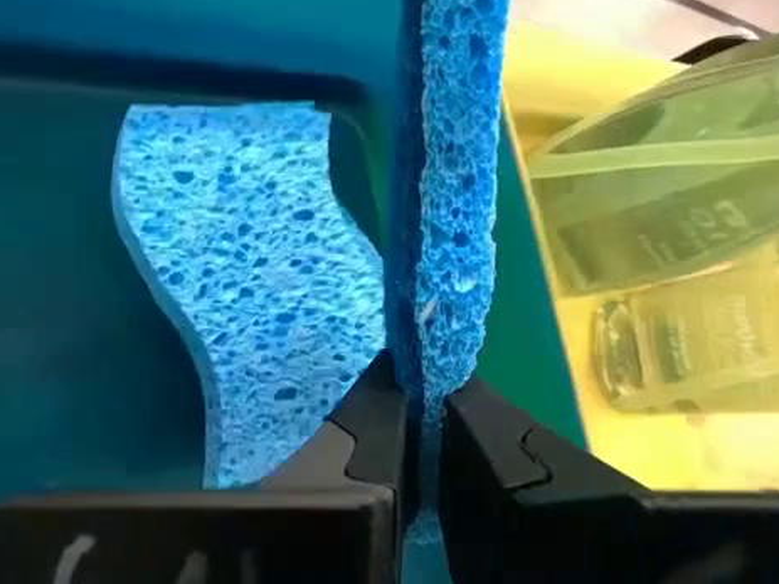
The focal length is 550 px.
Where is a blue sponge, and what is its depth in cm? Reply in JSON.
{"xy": [258, 258], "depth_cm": 15.1}
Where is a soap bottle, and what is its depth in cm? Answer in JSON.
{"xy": [759, 337], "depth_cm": 22.7}
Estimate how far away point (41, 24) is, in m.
0.15
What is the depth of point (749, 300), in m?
0.23
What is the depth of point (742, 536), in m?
0.04
